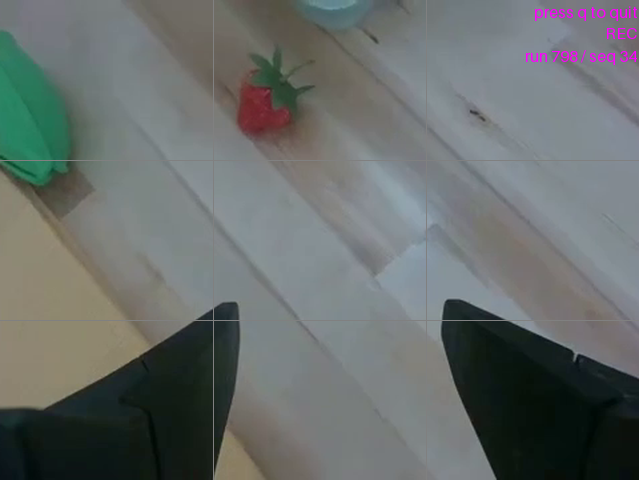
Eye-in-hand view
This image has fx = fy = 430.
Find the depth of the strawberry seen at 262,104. 22.4 centimetres
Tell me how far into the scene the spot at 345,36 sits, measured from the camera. 25.6 centimetres
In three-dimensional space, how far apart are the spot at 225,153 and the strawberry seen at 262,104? 4.0 centimetres
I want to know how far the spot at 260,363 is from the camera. 22.5 centimetres
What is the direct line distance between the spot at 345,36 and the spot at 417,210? 11.3 centimetres
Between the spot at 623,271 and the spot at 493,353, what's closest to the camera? the spot at 493,353
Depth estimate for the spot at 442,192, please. 23.5 centimetres
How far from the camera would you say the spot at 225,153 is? 24.8 centimetres
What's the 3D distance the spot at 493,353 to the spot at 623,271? 18.2 centimetres
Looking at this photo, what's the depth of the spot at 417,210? 23.4 centimetres
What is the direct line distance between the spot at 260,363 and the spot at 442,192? 13.3 centimetres
